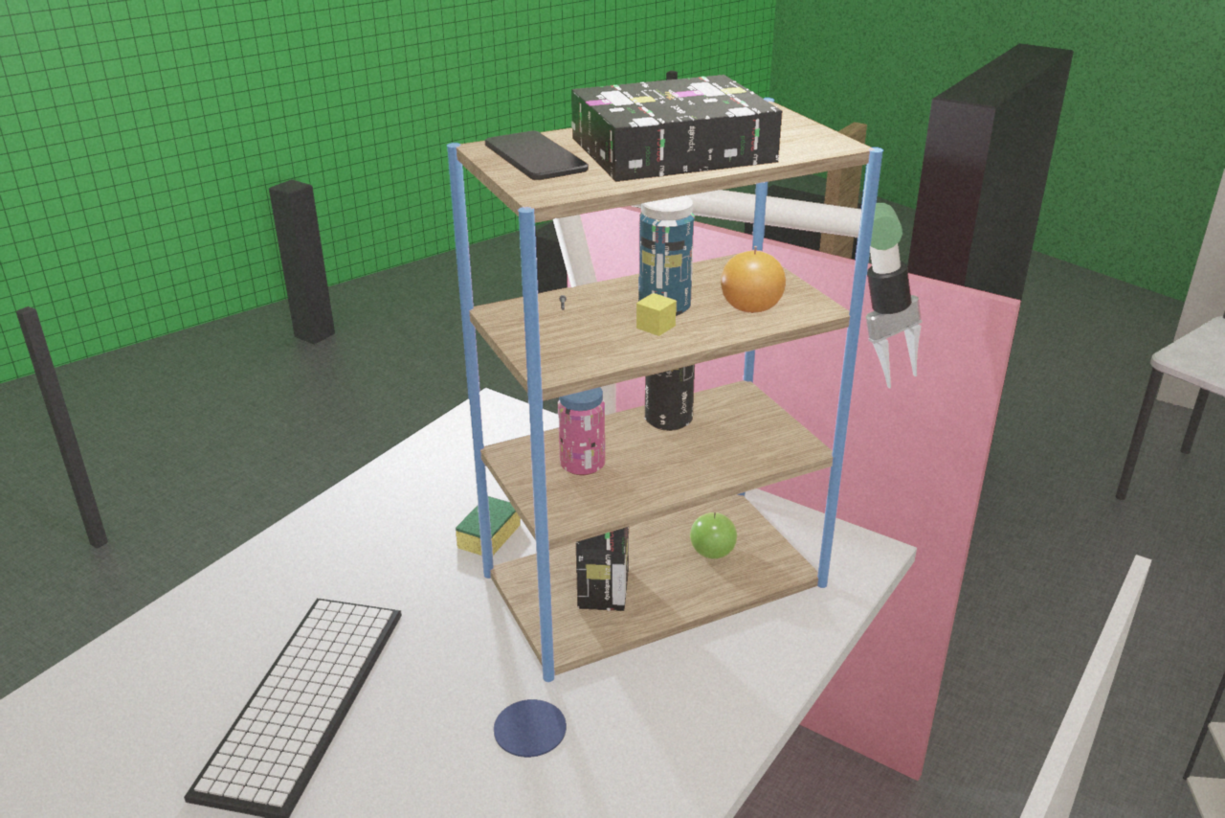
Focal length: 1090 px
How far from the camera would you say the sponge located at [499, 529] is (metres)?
1.67
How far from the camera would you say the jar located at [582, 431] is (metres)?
1.42
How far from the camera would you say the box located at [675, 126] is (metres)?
1.17
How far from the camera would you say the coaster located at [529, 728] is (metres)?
1.38
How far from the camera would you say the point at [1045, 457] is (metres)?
3.35
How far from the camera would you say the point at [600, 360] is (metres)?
1.29
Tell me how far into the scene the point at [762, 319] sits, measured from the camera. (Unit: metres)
1.38
